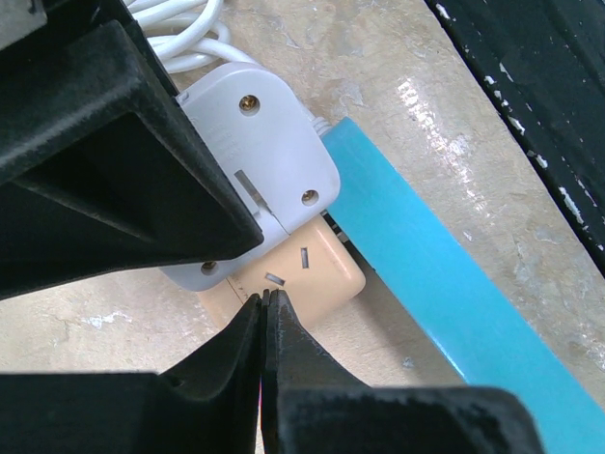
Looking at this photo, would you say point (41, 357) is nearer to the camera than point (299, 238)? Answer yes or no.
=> No.
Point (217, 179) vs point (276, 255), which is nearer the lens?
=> Point (217, 179).
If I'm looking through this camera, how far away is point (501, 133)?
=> 204 mm.
